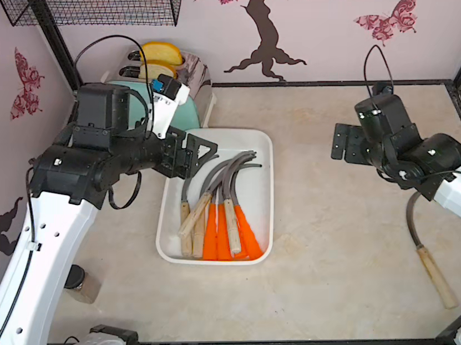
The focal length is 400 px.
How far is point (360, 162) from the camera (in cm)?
71.1
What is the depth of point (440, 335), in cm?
69.1
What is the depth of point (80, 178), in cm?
45.5
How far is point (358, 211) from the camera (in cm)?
97.3
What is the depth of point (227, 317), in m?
0.825
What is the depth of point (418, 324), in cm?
81.7
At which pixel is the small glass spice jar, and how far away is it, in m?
(84, 286), 0.787 m
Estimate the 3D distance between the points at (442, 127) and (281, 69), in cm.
49.3
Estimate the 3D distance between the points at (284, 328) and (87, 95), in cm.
60.9
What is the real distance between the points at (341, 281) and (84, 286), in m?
0.524
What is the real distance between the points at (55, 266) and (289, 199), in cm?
64.0
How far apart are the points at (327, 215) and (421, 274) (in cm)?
23.6
